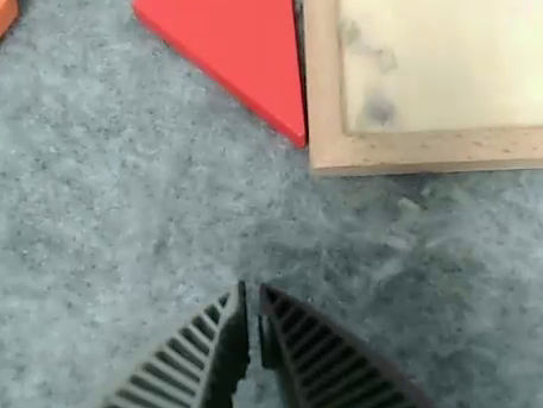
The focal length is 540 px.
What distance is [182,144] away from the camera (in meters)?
0.153

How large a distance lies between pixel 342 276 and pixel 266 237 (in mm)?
23

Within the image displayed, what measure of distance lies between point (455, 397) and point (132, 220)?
9.6 cm

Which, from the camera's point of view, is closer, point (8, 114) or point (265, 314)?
point (265, 314)

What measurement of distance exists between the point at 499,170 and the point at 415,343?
4.9cm

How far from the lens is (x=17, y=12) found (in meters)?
0.165

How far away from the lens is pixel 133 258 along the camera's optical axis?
0.485 feet

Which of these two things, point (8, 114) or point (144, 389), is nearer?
point (144, 389)

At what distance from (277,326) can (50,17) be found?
120 millimetres

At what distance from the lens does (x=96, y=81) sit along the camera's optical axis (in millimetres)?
159

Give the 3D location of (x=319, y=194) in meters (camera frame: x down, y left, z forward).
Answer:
(-0.003, -0.013, 0.144)

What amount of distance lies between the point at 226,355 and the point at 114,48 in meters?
0.100

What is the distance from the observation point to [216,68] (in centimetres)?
14.7

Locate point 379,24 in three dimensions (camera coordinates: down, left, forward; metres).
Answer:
(-0.048, -0.029, 0.145)

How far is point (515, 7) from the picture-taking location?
0.467ft

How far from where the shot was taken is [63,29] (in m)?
0.165

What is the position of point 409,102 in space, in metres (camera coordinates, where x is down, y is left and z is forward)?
(-0.026, -0.036, 0.141)

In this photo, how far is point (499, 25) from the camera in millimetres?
142

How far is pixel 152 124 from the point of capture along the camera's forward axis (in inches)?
6.09

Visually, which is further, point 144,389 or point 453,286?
point 453,286

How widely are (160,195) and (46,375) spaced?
5.5 centimetres
